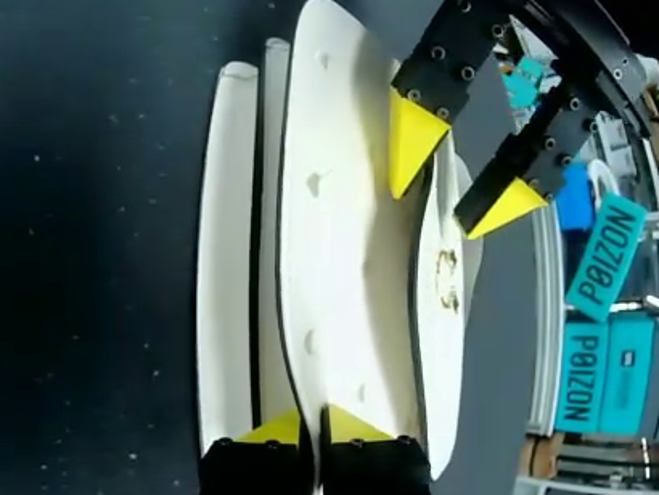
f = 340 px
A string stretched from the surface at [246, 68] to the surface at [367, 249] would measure 4.3 inches.
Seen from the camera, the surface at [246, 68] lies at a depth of 5.9 inches.
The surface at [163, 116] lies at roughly 4.8 inches from the camera.
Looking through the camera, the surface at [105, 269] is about 4.0 inches away.
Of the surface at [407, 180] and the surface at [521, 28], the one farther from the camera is the surface at [521, 28].
